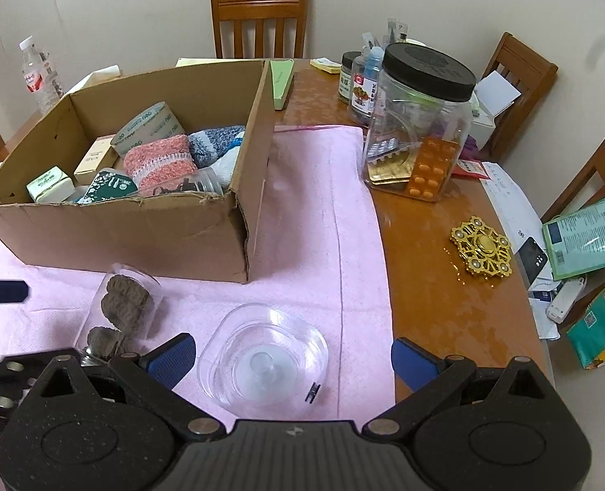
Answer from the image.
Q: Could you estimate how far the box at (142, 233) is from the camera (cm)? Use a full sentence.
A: Looking through the camera, the box at (142, 233) is about 18.5 cm away.
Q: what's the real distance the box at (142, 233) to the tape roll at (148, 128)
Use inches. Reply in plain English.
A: Straight-line distance, the box at (142, 233) to the tape roll at (148, 128): 6.3 in.
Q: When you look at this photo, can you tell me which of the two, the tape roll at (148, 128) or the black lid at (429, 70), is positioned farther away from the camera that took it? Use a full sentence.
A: From the camera's viewpoint, the farther of the tape roll at (148, 128) and the black lid at (429, 70) is the tape roll.
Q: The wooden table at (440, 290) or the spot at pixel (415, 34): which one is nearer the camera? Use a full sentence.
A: Between the spot at pixel (415, 34) and the wooden table at (440, 290), the nearer to the camera turns out to be the wooden table at (440, 290).
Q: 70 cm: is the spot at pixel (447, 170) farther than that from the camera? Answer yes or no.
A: no
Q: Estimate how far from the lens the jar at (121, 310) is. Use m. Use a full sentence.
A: Measured from the camera, the jar at (121, 310) is 0.191 m away.
